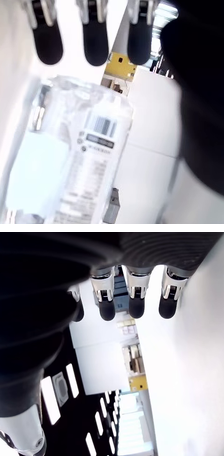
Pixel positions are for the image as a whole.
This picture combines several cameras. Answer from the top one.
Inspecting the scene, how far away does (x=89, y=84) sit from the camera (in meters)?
0.157

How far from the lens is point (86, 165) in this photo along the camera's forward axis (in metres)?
0.149

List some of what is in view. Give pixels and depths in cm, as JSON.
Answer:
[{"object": "bottle", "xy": [71, 184], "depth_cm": 14.6}]

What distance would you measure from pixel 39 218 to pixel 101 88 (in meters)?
0.074

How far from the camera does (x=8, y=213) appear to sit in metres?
0.150

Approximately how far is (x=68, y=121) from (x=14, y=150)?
36 millimetres

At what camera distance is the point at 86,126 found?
150 millimetres

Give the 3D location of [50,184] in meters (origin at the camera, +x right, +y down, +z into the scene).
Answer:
(-0.031, 0.036, 0.145)

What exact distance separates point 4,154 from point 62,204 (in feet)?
0.131

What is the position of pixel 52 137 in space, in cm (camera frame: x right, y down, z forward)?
(-3.0, 1.3, 15.0)

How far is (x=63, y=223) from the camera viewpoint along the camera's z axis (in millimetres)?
143

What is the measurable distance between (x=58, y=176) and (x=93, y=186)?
0.064 ft

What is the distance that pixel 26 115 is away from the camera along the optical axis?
6.39 inches

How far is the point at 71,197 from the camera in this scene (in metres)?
0.145

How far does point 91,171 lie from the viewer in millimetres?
151
